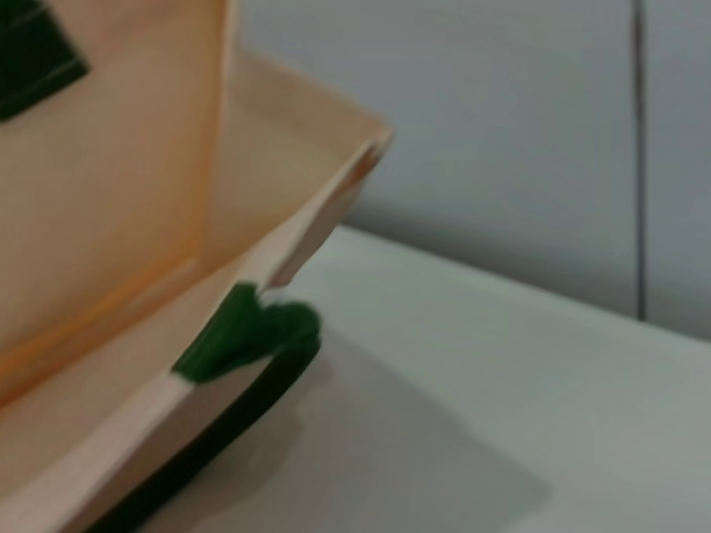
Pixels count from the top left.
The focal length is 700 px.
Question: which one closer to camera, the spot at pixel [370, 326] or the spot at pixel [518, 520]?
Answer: the spot at pixel [518, 520]

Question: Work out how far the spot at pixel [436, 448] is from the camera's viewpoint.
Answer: 35.8 centimetres

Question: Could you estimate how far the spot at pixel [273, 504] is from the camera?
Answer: 34.7 centimetres

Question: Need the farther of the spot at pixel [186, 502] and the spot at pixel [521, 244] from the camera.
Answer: the spot at pixel [521, 244]

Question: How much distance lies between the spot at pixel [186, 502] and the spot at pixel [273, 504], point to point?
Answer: 4.7 centimetres

